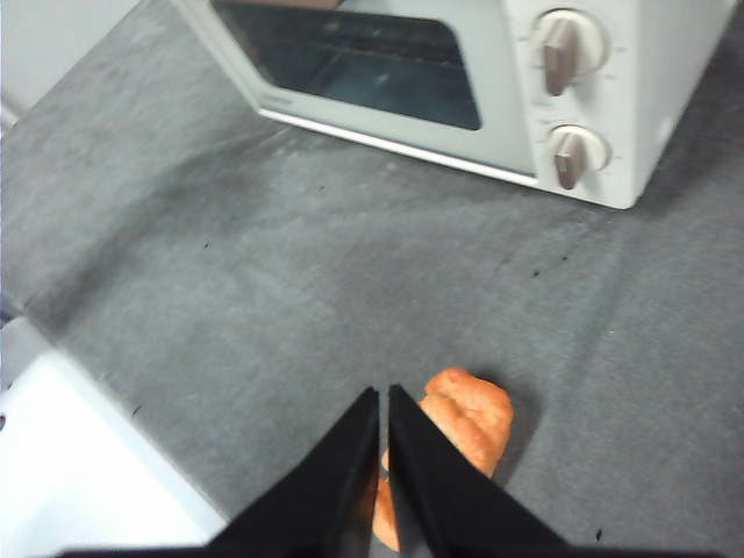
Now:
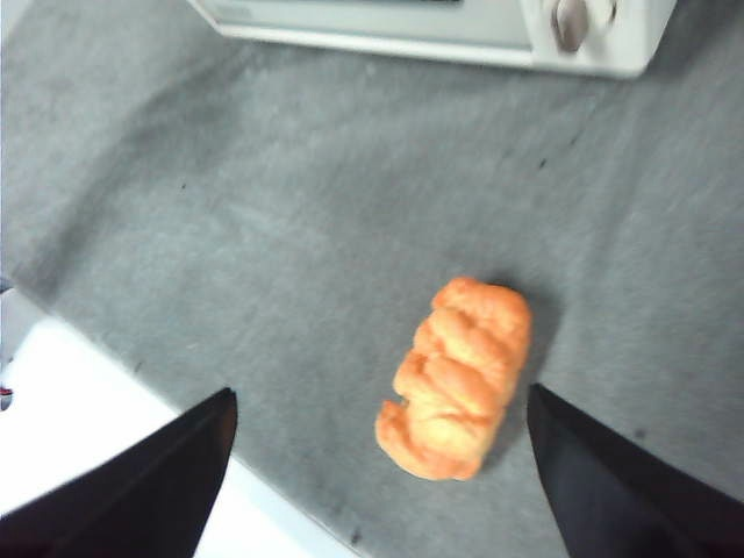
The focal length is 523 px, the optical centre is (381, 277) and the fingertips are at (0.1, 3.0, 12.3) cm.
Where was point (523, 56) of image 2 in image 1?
[527, 180]
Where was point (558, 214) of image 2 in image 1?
[545, 321]
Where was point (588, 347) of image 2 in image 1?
[561, 448]
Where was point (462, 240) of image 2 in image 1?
[457, 332]
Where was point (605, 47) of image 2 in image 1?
[598, 185]
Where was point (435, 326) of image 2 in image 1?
[427, 409]
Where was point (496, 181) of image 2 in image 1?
[493, 284]
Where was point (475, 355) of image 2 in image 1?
[460, 442]
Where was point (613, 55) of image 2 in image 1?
[605, 192]
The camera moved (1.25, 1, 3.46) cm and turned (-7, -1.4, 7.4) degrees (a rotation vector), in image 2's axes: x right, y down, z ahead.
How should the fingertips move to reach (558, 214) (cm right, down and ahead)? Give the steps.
Match in image 1: (545, 321)
Lens distortion: small
With the camera's turn undone = (545, 321) rotated by (7, 1.4, -7.4) degrees = (559, 235)
Disparity in y = 235 - 214 = 21 px
Pixels from centre = 235 - 277 = -42 px
Depth = (focal length * move down - pixels from centre * move ahead) / disparity = (523 * 1 - (-42) * 3.46) / 21 = (523 - (-145.32)) / 21 = 668.32 / 21 = 31.8 cm
Right of the camera = (x - centre x) * depth / focal length = (558 - 381) * 31.8 / 523 = 10.8 cm
Down from the camera = (y - centre y) * depth / focal length = (214 - 277) * 31.8 / 523 = -3.8 cm
From the fingertips = (right, down, depth) - fingertips = (10.8, -3.8, 31.8) - (0.1, 3.0, 12.3) = (10.7, -6.8, 19.5) cm
If I closed now, would that point be between the fingertips? no
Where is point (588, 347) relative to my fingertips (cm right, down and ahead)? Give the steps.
Match in image 1: (561, 448)
Lens distortion: small
With the camera's turn undone = (561, 448) rotated by (7, 1.4, -7.4) degrees = (586, 356)
Disparity in y = 356 - 347 = 9 px, too small to triangulate
Estimated depth ~ 27.9 cm
Right of the camera = (x - centre x) * depth / focal length = (588 - 381) * 27.9 / 523 = 11.0 cm
Down from the camera = (y - centre y) * depth / focal length = (347 - 277) * 27.9 / 523 = 3.7 cm
From the fingertips = (right, down, depth) - fingertips = (11.0, 3.7, 27.9) - (0.1, 3.0, 12.3) = (10.9, 0.7, 15.6) cm
If I closed now, would that point be between the fingertips? no
